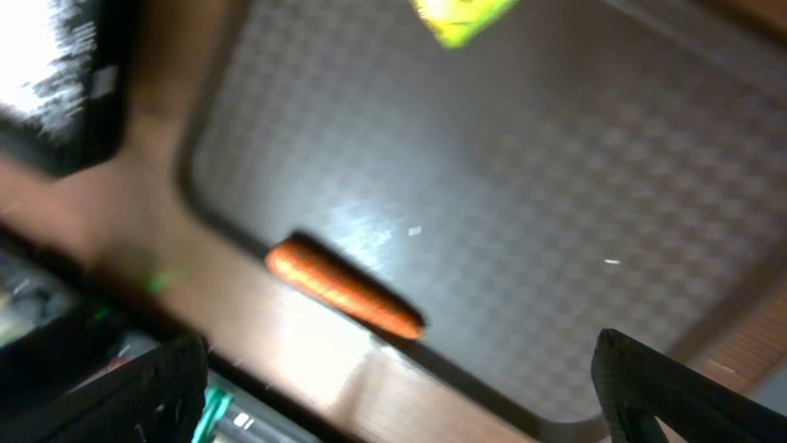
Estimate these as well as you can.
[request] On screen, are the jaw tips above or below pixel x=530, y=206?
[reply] below
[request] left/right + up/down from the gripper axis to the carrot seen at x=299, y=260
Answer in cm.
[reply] left by 7 / down by 9
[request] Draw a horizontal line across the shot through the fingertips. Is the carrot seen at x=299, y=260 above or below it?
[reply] above
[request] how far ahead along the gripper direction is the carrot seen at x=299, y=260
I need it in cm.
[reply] 20
